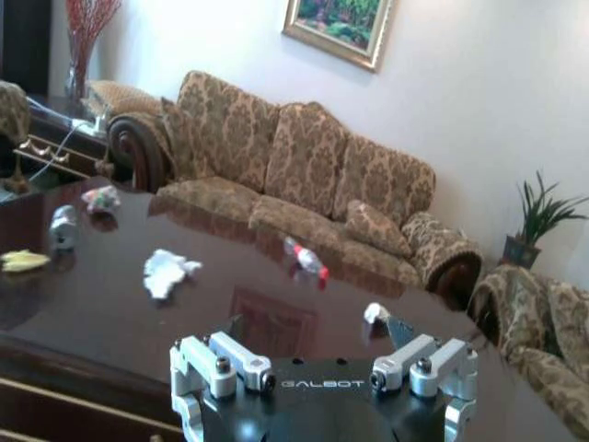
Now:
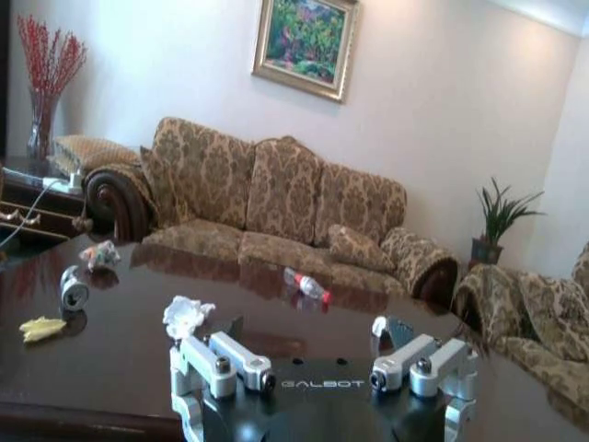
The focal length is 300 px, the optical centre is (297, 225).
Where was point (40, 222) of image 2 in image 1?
[68, 160]
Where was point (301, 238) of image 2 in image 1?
[319, 210]
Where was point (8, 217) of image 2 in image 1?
[41, 153]
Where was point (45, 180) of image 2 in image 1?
[74, 122]
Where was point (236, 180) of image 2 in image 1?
[258, 142]
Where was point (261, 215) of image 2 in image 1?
[280, 181]
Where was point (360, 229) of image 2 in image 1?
[381, 208]
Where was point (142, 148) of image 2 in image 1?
[163, 99]
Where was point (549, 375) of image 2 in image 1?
[567, 397]
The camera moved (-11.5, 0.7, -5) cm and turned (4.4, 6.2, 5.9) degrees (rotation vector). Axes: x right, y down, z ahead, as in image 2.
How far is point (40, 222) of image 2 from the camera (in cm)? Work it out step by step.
In image 1: (68, 160)
Lens distortion: small, but non-square pixels can throw off triangulation
Depth: about 165.7 cm
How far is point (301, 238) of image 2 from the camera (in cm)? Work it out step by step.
In image 1: (319, 210)
Lens distortion: small
Without the rotation = (319, 210) rotated by (-4.4, -6.2, -5.9) degrees = (286, 233)
Disparity in x = 286 - 301 = -15 px
Pixels from centre = 286 - 297 = -11 px
Depth = (focal length * move right - pixels from centre * move ahead) / disparity = (300 * (-11.5) - (-11) * (-5)) / (-15) = (-3450 - 55) / (-15) = -3505 / (-15) = 233.7 cm
